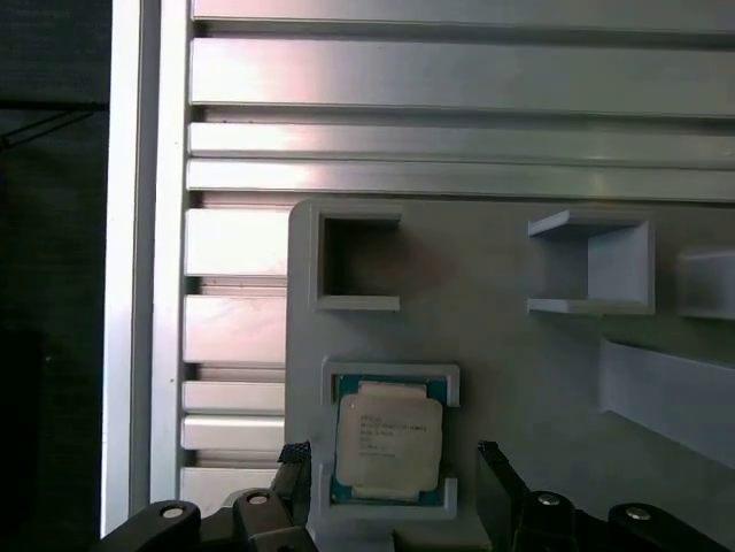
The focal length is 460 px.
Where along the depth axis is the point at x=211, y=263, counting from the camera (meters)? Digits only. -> 0.209
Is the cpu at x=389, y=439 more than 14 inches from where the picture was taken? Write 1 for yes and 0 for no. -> 0
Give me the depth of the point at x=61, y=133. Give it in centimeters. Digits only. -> 104.7
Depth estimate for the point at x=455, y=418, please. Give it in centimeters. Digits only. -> 20.2
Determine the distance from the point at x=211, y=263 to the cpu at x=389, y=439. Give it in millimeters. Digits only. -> 111
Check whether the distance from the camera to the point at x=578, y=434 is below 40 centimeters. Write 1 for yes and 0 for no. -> 1
